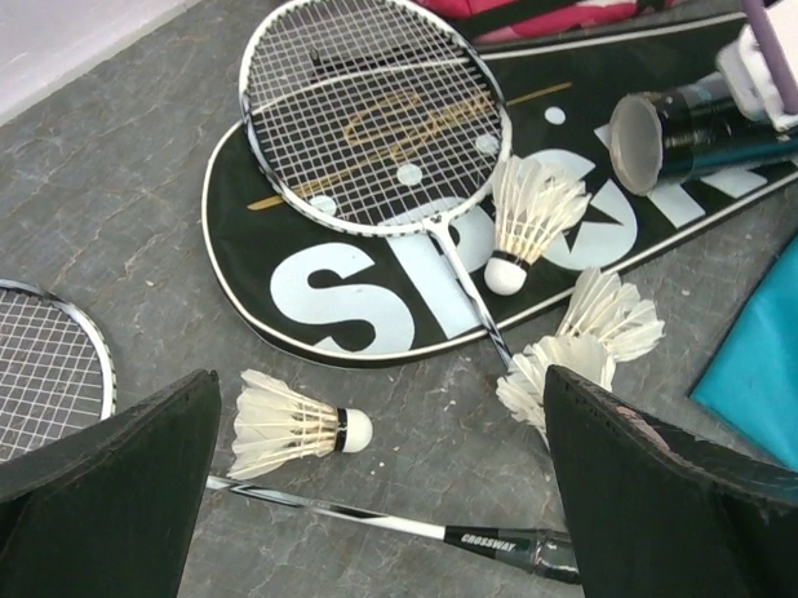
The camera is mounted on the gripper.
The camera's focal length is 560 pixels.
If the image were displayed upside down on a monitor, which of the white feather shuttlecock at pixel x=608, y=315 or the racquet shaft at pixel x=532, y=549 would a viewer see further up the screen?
the racquet shaft
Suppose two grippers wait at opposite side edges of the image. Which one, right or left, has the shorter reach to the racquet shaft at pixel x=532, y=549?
right
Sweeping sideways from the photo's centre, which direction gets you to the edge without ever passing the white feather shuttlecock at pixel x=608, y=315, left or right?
left
